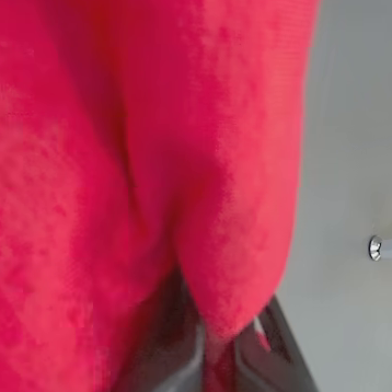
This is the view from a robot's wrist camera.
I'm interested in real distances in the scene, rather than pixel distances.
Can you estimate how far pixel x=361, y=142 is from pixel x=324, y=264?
200 millimetres
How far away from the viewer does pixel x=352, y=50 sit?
817 millimetres
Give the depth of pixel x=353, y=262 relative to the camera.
796 millimetres
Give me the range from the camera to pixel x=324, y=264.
753 millimetres
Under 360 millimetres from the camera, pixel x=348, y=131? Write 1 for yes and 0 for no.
0
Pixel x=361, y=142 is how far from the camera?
818 millimetres
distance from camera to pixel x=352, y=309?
788 millimetres
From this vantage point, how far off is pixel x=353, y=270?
795 millimetres
